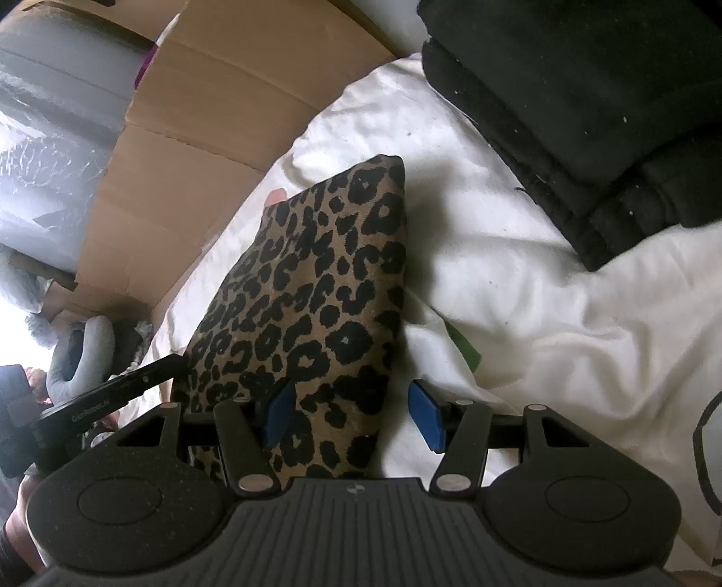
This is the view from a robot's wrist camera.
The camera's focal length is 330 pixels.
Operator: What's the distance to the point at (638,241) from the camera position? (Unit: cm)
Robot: It's 9.8cm away.
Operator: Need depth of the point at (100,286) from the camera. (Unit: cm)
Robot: Approximately 59.3cm.
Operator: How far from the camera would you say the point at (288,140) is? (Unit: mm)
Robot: 357mm from the camera.
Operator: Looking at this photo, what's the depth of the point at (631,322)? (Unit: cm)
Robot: Its depth is about 9.5cm.
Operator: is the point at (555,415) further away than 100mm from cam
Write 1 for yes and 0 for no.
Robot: 0
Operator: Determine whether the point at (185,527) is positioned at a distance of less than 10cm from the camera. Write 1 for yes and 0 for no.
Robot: 1
